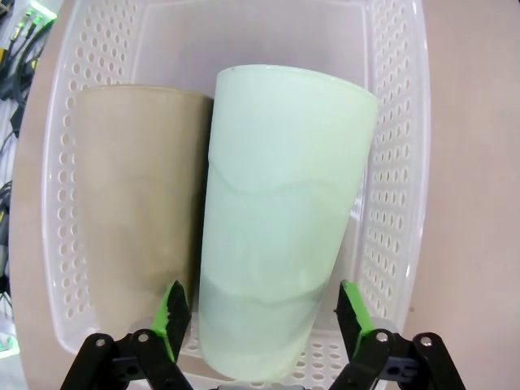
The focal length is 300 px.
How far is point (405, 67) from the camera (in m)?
0.13
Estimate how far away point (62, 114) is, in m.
0.15
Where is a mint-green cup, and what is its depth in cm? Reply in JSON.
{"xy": [284, 203], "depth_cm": 12.2}
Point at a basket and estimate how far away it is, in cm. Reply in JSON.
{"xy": [393, 162], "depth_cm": 15.2}
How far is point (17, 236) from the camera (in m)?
0.25
